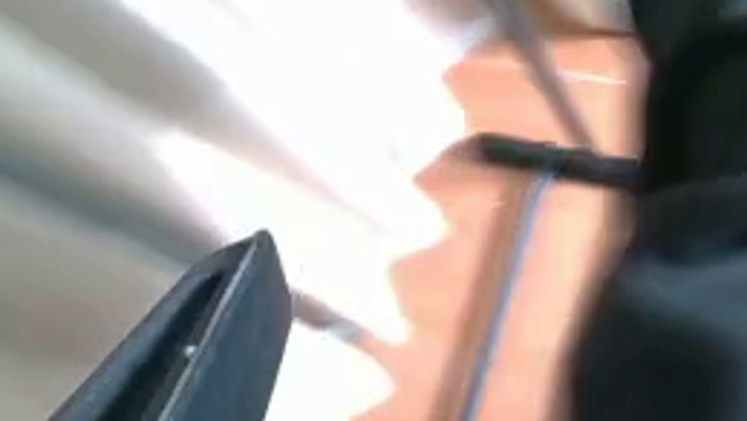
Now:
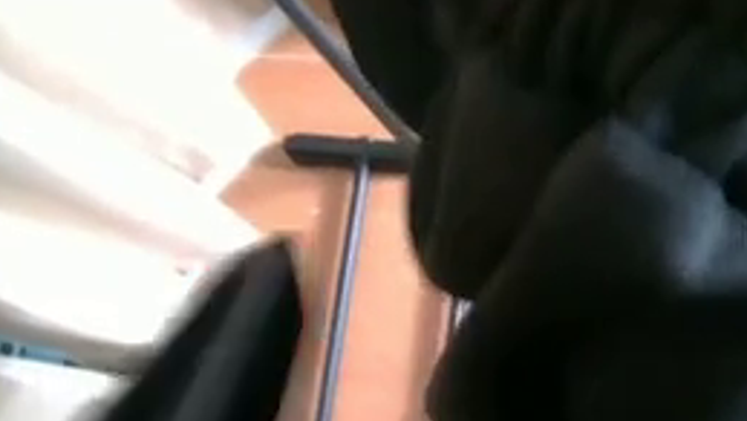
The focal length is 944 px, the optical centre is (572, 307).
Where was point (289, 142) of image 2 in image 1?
[481, 139]
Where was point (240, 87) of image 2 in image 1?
[446, 84]
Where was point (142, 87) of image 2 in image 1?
[361, 72]
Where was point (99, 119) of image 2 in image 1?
[320, 95]
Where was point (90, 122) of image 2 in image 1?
[313, 97]
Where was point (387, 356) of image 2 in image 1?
[539, 346]
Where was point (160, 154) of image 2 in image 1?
[365, 134]
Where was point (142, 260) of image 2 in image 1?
[336, 227]
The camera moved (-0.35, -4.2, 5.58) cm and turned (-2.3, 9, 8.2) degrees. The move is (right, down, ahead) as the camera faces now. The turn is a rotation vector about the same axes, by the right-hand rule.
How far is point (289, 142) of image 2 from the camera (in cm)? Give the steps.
Match in image 1: (481, 139)
Lens distortion: small
Without the rotation = (481, 139) rotated by (2.3, -9, -8.2) degrees = (300, 120)
Shift in y = 120 − 142 = -22 px
Pixels from centre = 120 − 307 = -187 px
Depth = (focal length × move down − pixels from centre × move ahead) / shift = (944 × (-4.2) − (-187) × 5.58) / (-22) = (-3964.8 − (-1043.46)) / (-22) = -2921.34 / (-22) = 132.8 cm
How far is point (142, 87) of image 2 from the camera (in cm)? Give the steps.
Match in image 1: (361, 72)
Lens distortion: small
Without the rotation = (361, 72) rotated by (2.3, -9, -8.2) degrees = (158, 64)
Shift in y = 64 − 87 = -23 px
Pixels from centre = 64 − 307 = -243 px
Depth = (focal length × move down − pixels from centre × move ahead) / shift = (944 × (-4.2) − (-243) × 5.58) / (-23) = (-3964.8 − (-1355.94)) / (-23) = -2608.86 / (-23) = 113.4 cm
